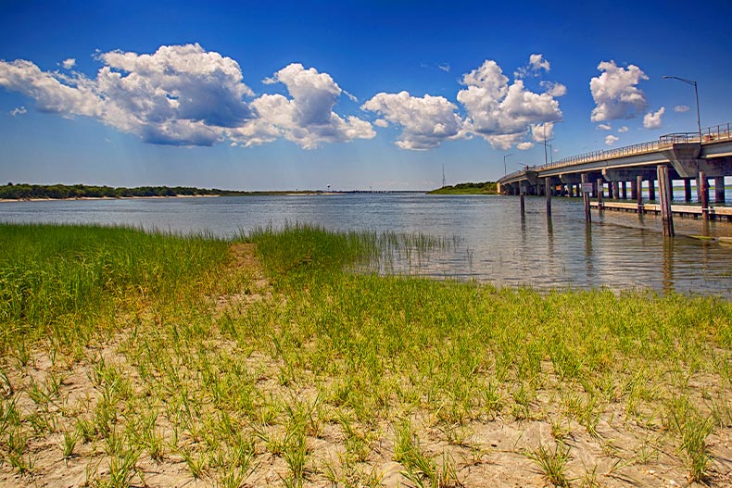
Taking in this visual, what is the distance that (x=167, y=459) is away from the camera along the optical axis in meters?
4.30

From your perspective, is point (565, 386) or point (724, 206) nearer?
point (565, 386)

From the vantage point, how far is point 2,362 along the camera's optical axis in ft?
22.2

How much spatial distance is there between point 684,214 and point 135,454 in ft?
165

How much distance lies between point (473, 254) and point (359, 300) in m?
13.5

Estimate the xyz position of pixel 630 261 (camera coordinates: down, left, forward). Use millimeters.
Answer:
(779, -11710, 19828)

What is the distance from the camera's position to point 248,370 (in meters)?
6.41

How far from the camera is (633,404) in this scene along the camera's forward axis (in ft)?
16.5

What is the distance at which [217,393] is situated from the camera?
552cm

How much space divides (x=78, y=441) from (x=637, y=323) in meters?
8.62

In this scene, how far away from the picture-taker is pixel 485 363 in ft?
21.1

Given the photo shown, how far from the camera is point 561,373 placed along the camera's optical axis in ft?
19.7

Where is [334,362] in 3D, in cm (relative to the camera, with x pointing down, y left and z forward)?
(171, 46, 646)

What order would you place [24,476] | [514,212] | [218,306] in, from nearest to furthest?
[24,476] < [218,306] < [514,212]

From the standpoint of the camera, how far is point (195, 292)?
11711mm

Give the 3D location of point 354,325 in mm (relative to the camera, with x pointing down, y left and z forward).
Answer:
(1543, 219, 8477)

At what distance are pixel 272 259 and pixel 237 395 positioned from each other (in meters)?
11.6

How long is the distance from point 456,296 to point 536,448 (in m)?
6.59

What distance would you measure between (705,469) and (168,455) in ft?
16.2

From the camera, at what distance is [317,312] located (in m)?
9.37

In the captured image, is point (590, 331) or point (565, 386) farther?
point (590, 331)

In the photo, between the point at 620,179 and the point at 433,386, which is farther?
the point at 620,179

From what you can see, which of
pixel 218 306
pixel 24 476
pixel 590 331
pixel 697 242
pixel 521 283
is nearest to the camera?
pixel 24 476
